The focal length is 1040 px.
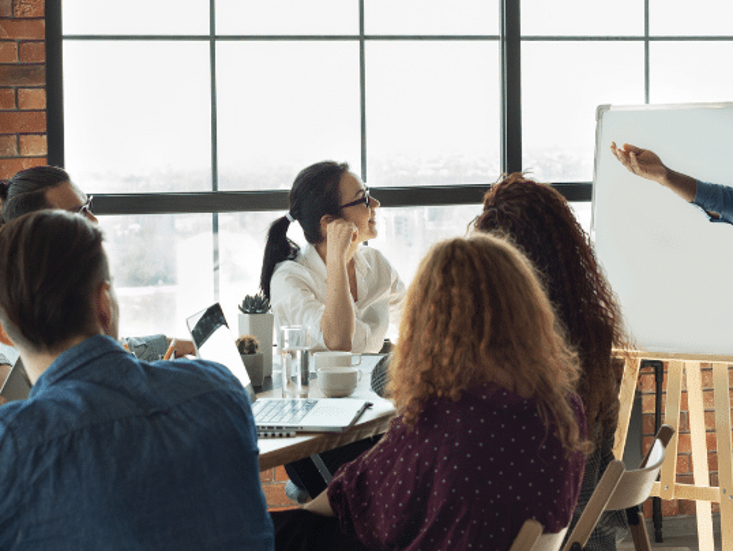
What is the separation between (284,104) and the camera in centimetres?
387

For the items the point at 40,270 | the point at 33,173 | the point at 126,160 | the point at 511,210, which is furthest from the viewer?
the point at 126,160

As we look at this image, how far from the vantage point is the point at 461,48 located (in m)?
3.94

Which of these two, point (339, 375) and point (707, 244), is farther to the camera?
point (707, 244)

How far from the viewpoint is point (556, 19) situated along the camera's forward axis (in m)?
3.98

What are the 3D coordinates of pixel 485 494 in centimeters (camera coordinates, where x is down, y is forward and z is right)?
(31, 148, 17)

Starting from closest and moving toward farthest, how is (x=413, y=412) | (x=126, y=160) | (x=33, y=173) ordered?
(x=413, y=412)
(x=33, y=173)
(x=126, y=160)

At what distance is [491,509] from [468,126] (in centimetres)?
264

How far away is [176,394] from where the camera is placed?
1.20m

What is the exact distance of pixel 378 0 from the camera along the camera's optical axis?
389 centimetres

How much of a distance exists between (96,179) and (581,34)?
1.89 m

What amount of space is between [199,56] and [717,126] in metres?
1.83

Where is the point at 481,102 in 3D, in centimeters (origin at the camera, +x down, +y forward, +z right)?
(-65, 396, 44)

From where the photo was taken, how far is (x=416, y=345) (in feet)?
5.24

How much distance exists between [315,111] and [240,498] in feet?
9.24

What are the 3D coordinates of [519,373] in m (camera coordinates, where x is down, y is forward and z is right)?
(0.15, 1.54, 0.23)

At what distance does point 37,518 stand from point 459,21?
3159mm

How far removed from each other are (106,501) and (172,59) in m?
2.93

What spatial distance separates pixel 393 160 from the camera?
392 centimetres

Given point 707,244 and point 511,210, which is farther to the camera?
point 707,244

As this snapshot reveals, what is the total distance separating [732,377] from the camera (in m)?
3.88

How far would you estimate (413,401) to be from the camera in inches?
60.8

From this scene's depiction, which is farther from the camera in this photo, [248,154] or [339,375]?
[248,154]
